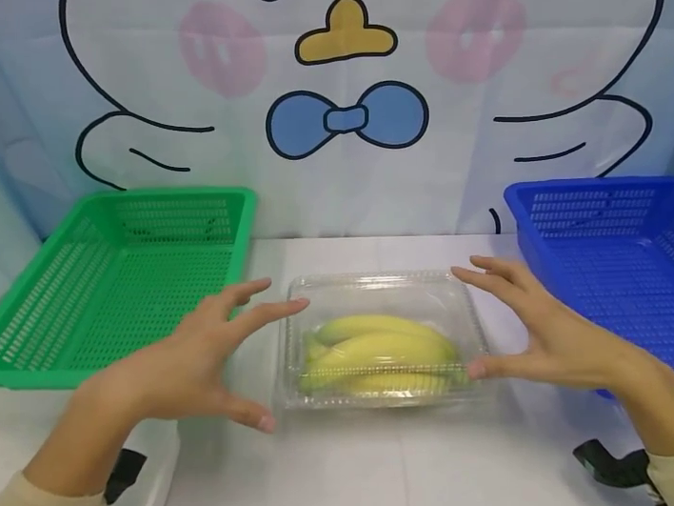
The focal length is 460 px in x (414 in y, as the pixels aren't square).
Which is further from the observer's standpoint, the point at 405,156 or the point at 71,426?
the point at 405,156

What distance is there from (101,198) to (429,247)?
49.9 centimetres

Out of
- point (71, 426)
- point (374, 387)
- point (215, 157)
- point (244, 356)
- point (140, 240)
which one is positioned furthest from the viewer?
point (140, 240)

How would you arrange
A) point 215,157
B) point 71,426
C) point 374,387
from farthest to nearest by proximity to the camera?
1. point 215,157
2. point 374,387
3. point 71,426

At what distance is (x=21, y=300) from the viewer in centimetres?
52.8

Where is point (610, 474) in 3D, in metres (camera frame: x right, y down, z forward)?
(0.229, 0.205, 0.403)

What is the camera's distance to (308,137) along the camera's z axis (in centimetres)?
61.5

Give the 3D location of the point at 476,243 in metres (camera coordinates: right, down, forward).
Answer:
(0.219, -0.017, 0.734)

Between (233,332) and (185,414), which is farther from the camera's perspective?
(233,332)

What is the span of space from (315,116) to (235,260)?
0.233 m

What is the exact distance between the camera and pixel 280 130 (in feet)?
1.951

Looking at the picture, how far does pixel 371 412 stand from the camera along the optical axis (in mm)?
513

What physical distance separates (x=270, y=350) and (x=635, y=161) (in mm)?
576

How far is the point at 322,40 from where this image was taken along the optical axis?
0.540 meters

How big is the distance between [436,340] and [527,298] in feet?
0.460

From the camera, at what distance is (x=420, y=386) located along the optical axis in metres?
0.511

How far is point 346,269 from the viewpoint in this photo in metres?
0.685

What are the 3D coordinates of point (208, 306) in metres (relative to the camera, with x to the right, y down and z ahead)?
(-0.119, 0.055, 0.427)

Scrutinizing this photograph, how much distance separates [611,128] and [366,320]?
1.435 ft

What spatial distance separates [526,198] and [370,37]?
12.94 inches

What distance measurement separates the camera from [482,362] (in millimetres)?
426

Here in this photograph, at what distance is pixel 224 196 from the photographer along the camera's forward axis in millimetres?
668

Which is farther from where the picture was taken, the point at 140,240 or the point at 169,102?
the point at 140,240
